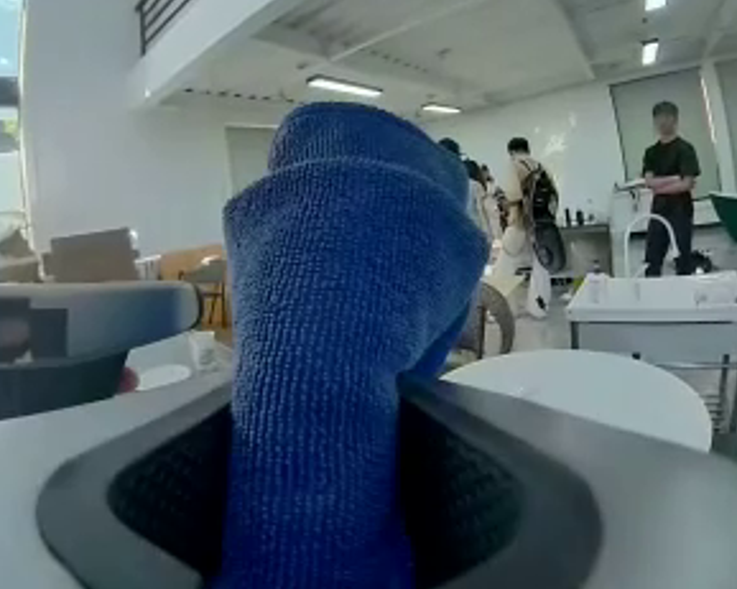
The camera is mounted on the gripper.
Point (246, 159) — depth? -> ~186.7 in.
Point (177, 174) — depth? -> ~156.1 in.
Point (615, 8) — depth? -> ~116.4 in.
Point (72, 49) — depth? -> ~107.4 in.
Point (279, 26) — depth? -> ~101.1 in.
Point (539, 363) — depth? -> ~33.0 in.
